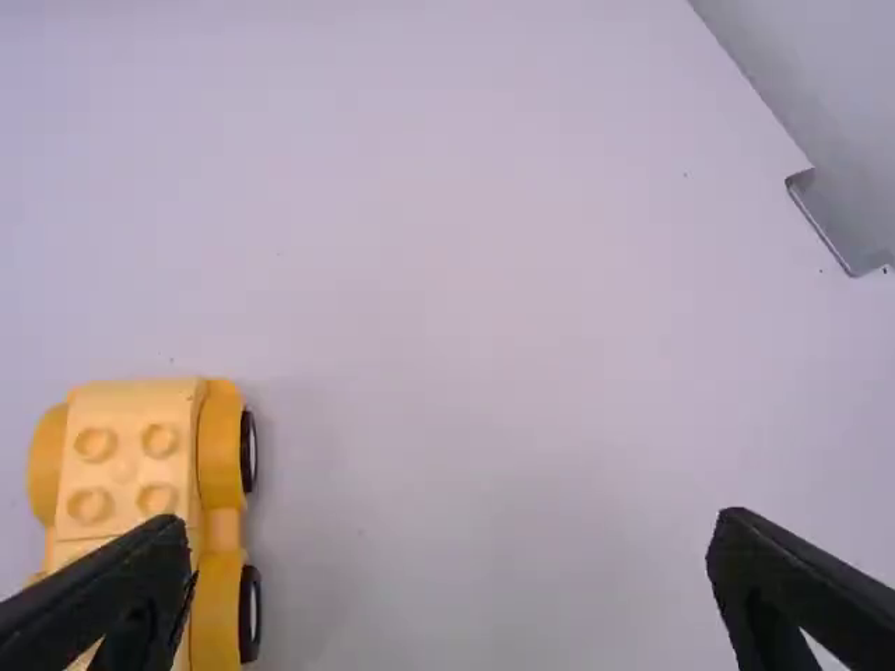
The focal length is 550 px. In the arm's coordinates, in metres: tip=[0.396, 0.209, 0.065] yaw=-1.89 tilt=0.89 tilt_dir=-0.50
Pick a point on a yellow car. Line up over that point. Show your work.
Yellow car: pixel (129, 453)
Where the gripper would land: (388, 562)
Gap right in the picture ≈ -0.075 m
Gap up in the picture ≈ 0.026 m
Picture right, in the arm's axes = (cos(yaw), sin(yaw)) = (cos(-1.89), sin(-1.89)) = (-0.314, -0.949)
Picture up, in the arm's axes = (-sin(yaw), cos(yaw)) = (0.949, -0.314)
Move = gap right × picture right + gap up × picture up = -0.075 × (-0.314, -0.949) + 0.026 × (0.949, -0.314) = (0.048, 0.063) m
Goal = tip + move = (0.396, 0.209) + (0.048, 0.063) = (0.444, 0.272) m
Distance to move = √(0.048² + 0.063²) = 0.079 m
Already lined up (within 0.02 m)? 0.079 ≥ 0.02, so no
